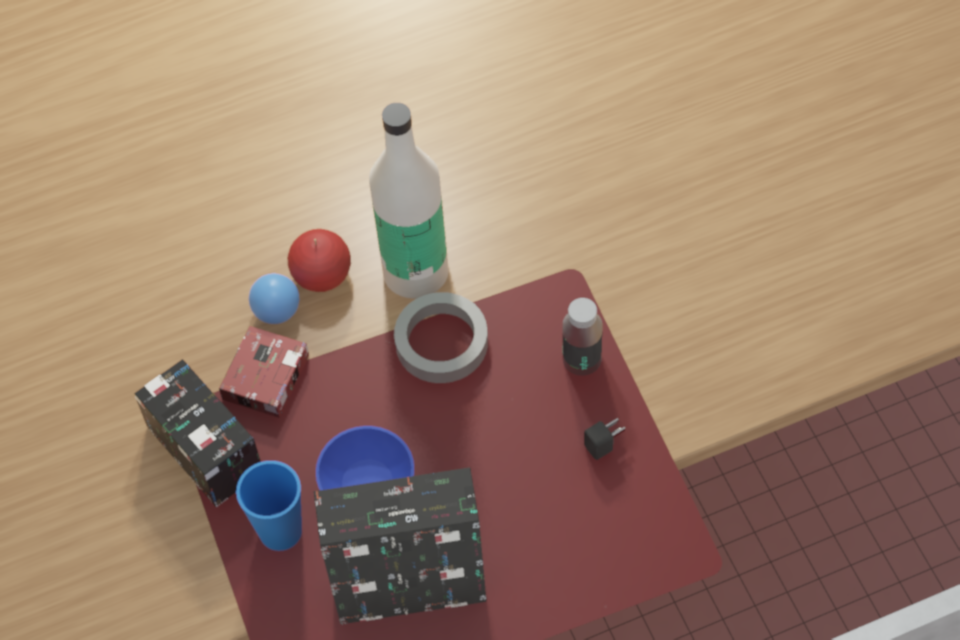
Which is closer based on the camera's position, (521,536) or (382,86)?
(521,536)

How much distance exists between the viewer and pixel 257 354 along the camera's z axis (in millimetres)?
2226

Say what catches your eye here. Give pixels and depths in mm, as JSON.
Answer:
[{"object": "box", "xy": [402, 545], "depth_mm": 1945}, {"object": "ball", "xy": [273, 298], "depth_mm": 2233}]

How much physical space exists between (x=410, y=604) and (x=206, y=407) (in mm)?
304

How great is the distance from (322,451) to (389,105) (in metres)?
0.38

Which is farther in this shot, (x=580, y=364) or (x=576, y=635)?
(x=576, y=635)

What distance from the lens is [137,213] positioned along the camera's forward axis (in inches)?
92.98

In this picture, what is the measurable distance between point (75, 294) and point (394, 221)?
0.41 meters

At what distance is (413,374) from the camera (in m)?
2.23

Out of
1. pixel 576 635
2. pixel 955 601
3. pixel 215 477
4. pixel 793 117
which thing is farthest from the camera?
pixel 576 635

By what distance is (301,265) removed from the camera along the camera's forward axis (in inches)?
88.54

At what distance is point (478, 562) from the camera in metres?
2.01

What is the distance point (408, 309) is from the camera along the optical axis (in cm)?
225.2

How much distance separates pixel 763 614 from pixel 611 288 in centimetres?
72.6

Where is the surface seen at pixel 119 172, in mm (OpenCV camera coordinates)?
(-429, -176, 2393)

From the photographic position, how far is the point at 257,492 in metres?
2.11

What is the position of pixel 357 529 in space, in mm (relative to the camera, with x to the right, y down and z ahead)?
(-117, 200, 1923)

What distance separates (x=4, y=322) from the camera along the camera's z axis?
7.521 ft
